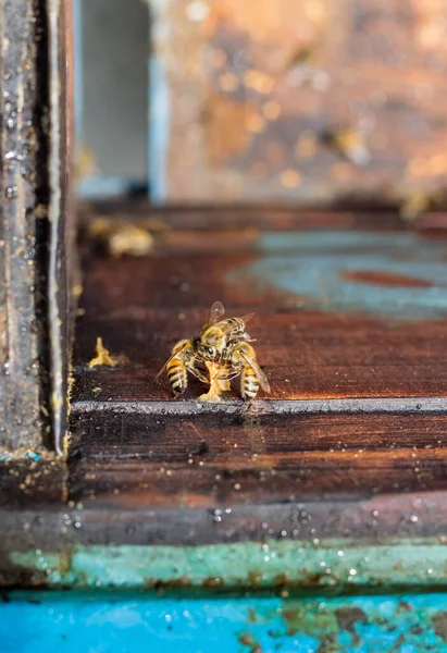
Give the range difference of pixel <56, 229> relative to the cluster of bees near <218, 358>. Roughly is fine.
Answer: Approx. -0.04 m.
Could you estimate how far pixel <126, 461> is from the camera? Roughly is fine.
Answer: Approx. 0.20 m.
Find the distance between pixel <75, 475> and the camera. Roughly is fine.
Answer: Approx. 0.20 m.
